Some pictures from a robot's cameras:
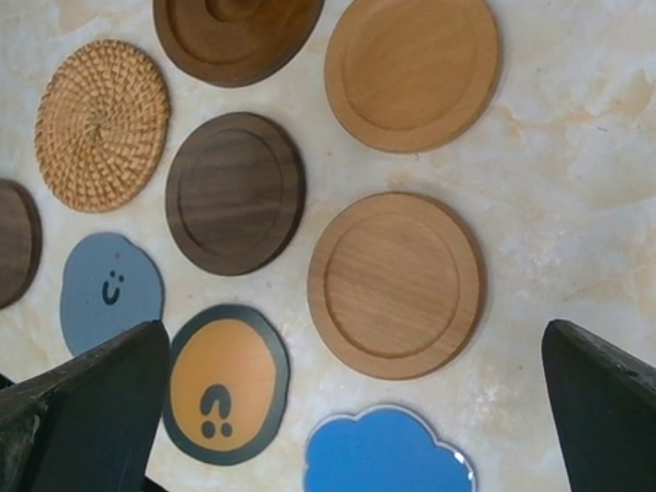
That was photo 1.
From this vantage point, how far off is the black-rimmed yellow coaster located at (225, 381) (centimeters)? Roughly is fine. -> Approximately 35 cm.
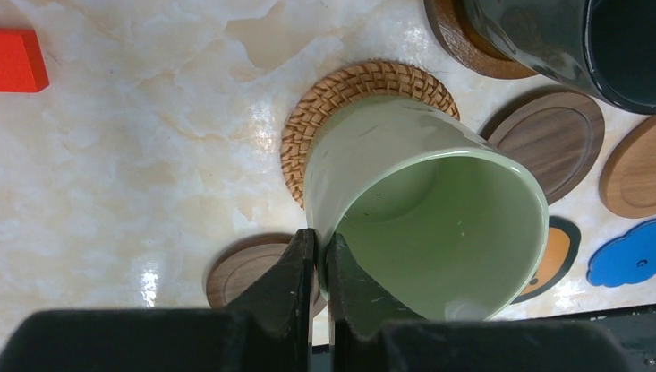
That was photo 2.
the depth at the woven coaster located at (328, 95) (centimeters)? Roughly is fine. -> 21 cm from the camera.
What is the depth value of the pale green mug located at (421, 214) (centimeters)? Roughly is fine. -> That's 21 cm.
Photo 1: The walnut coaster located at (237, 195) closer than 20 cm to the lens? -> No.
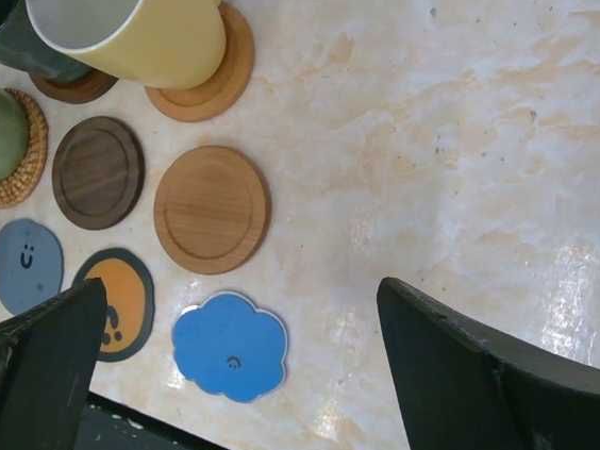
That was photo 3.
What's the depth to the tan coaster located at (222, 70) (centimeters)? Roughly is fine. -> Its depth is about 31 cm.
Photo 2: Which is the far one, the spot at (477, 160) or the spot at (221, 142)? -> That's the spot at (221, 142).
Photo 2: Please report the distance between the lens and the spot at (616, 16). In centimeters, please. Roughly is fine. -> 18 cm, roughly.
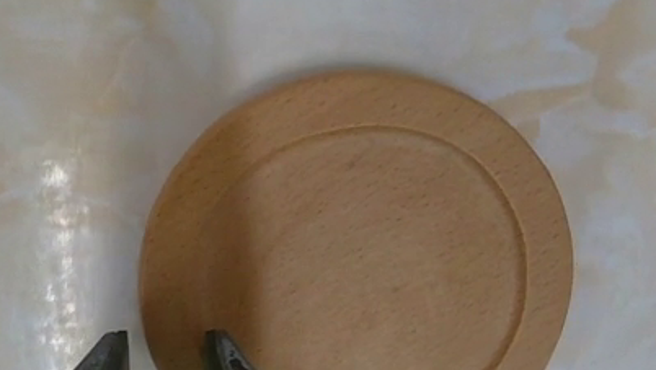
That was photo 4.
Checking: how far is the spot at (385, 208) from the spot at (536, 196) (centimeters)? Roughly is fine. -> roughly 3 cm
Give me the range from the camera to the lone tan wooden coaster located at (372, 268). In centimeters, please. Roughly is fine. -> 15 cm, roughly.
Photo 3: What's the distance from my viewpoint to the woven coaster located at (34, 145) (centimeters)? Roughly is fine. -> Maybe 37 cm.
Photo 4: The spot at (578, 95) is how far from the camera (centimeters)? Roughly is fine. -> The camera is 16 cm from the spot at (578, 95).
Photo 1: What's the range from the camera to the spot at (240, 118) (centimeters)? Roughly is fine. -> The camera is 35 cm from the spot at (240, 118).
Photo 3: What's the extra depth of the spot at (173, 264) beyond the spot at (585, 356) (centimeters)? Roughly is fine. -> by 7 cm
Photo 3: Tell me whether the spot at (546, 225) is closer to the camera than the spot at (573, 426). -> No.
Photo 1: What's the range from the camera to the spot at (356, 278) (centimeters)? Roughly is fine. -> It's roughly 31 cm from the lens.
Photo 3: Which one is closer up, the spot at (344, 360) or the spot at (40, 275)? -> The spot at (344, 360) is closer.
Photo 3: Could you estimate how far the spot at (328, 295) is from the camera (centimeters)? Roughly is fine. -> Around 30 cm.
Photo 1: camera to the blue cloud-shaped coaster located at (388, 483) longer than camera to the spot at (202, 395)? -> No.
